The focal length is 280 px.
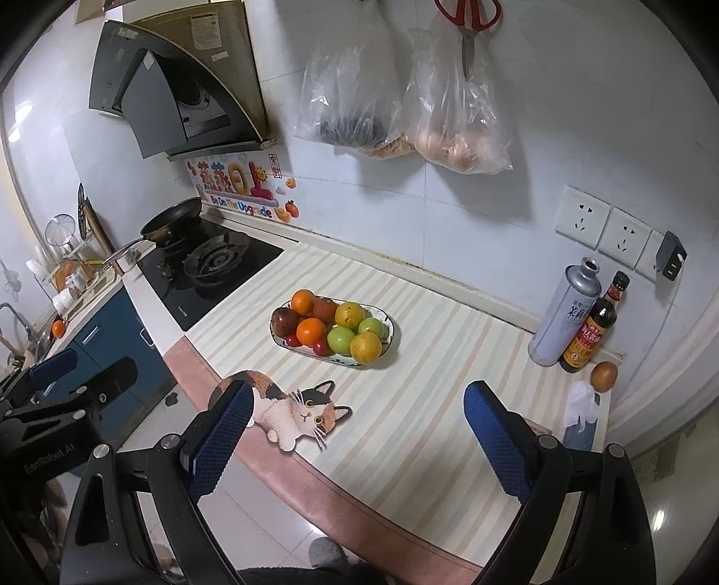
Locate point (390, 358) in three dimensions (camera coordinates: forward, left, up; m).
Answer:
(0.557, -0.066, -0.106)

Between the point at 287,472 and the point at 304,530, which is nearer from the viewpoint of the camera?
the point at 287,472

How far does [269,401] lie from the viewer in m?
0.512

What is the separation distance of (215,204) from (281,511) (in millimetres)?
1451

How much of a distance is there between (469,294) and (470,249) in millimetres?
114

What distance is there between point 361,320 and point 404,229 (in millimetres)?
235

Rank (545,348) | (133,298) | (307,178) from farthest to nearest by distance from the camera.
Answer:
(133,298), (307,178), (545,348)

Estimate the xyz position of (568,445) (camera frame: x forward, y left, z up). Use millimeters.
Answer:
(356, -389, -257)

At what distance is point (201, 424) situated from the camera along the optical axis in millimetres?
81

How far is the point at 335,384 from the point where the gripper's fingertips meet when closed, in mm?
418

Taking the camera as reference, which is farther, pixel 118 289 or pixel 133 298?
pixel 118 289

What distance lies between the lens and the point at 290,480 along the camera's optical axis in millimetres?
399

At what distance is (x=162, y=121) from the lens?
50.8 cm

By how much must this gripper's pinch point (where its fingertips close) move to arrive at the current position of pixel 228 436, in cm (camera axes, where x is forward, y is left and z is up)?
(-4.0, 5.0, -1.3)

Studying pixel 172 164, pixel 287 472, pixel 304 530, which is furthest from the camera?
pixel 172 164

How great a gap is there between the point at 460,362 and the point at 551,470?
50.0 cm

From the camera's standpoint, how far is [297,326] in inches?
22.71

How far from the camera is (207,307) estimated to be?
720mm

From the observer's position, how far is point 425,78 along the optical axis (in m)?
0.275

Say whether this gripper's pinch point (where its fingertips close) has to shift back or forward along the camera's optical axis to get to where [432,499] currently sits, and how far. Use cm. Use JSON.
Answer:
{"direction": "forward", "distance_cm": 22.7}

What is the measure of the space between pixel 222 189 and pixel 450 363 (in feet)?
3.577

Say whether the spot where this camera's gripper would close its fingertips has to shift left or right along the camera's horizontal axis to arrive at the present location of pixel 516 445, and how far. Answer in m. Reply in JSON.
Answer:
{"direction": "right", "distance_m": 0.050}

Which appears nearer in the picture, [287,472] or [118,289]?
[287,472]

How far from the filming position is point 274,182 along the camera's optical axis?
785mm

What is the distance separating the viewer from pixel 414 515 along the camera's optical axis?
341mm

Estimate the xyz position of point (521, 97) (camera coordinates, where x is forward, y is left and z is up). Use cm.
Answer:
(27.9, -25.1, 31.9)

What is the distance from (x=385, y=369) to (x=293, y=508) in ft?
1.045
